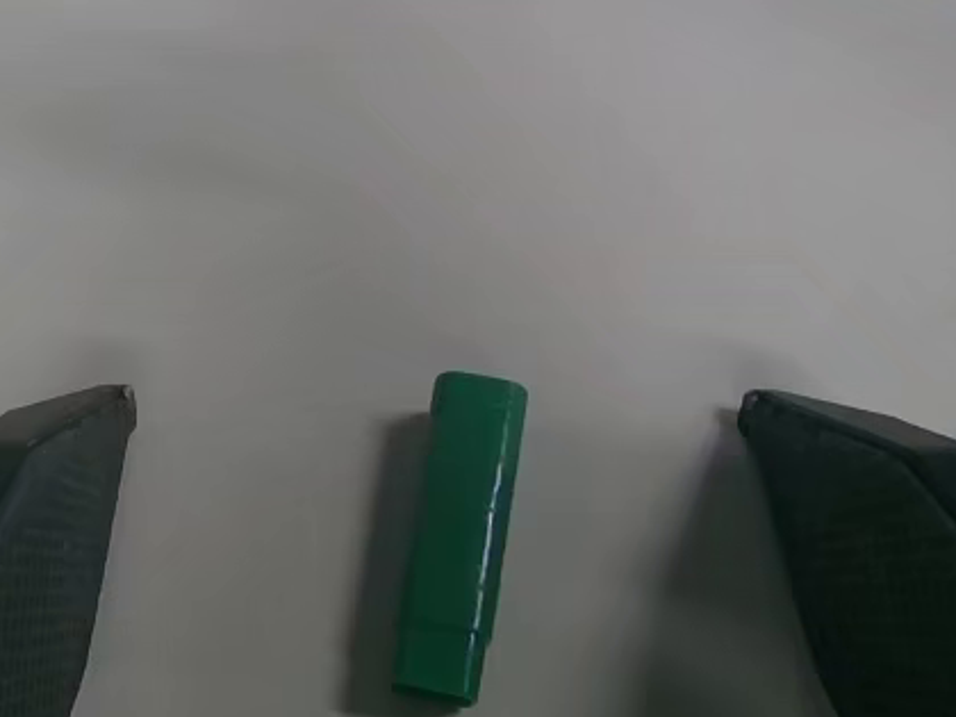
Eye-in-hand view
Q: Tell me the distance from the viewpoint to the cap.
A: ~8.7 cm
Q: What would the cap measure tip to tip?
A: ~3.2 cm
